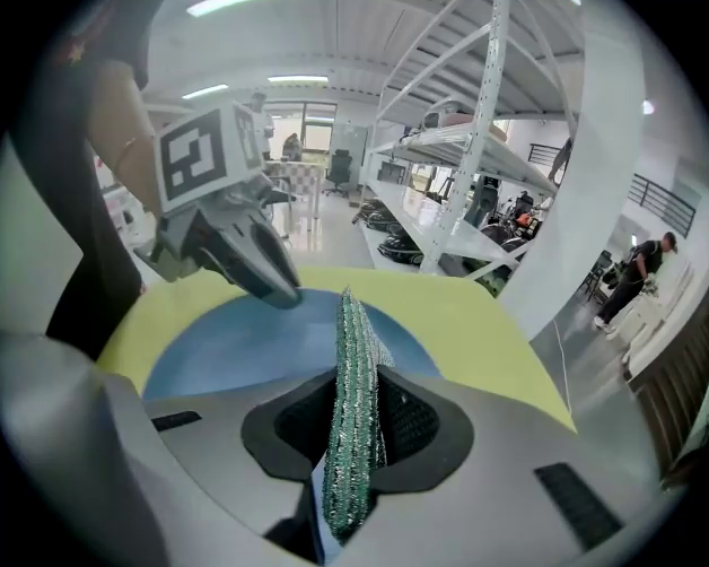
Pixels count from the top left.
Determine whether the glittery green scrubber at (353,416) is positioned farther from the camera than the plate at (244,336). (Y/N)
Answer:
N
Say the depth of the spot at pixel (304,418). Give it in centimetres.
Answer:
6.2 centimetres
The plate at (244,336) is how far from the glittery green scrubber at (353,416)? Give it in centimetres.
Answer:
15.5 centimetres
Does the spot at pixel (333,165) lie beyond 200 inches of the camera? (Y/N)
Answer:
N
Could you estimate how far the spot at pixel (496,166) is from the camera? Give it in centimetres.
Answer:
62.3 centimetres
